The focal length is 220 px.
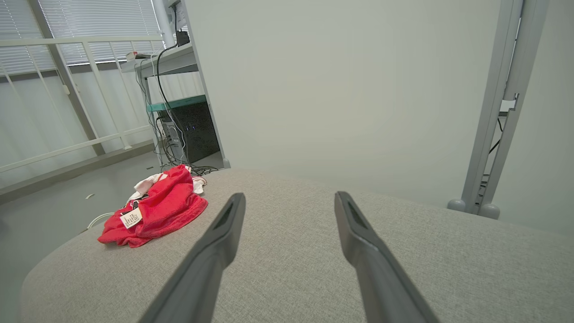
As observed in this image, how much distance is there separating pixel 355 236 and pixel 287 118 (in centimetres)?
71.2

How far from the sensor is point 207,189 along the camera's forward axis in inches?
20.03

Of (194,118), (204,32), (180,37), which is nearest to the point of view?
(204,32)

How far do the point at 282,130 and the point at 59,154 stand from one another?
1.90 m

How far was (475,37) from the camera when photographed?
42.2 centimetres

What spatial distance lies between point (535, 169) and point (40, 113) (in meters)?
2.58

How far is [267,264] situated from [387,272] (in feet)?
0.77

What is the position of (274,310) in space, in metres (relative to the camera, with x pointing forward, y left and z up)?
(0.214, 0.011, -0.146)

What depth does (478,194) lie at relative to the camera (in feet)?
1.72

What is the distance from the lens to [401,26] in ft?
1.60

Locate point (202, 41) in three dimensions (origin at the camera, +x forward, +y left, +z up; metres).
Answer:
(0.870, 0.334, 0.473)

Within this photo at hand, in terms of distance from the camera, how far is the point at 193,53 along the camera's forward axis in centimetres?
93.0

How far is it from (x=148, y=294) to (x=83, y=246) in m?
0.22

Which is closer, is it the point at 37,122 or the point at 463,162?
the point at 463,162

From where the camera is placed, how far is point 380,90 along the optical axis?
0.56 metres

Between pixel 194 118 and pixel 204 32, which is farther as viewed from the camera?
pixel 194 118

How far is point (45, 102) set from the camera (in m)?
1.53

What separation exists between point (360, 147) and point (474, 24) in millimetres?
361

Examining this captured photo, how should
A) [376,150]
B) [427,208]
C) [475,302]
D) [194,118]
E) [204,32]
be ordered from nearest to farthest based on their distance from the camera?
[475,302], [427,208], [376,150], [204,32], [194,118]

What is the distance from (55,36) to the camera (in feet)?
4.95

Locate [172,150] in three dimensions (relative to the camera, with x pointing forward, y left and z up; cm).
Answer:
(148.2, 76.0, 7.0)

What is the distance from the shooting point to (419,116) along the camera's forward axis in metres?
0.53

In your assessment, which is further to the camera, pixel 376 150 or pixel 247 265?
pixel 376 150
